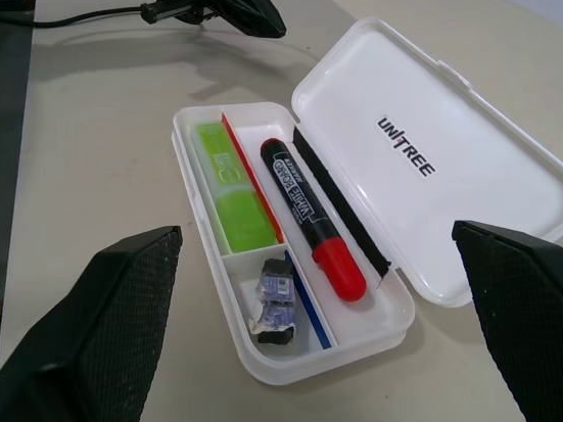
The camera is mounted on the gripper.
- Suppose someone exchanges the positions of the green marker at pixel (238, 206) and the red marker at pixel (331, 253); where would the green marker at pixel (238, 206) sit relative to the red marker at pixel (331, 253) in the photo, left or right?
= right
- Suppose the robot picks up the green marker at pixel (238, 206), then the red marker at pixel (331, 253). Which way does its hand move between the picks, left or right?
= right
